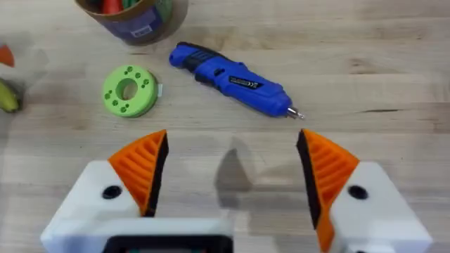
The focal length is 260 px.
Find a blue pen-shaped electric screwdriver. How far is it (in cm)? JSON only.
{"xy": [226, 74], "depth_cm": 36.4}
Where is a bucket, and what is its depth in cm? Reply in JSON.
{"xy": [136, 24], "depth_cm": 39.0}
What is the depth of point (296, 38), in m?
0.42
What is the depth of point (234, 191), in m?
0.39
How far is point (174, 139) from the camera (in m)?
0.41
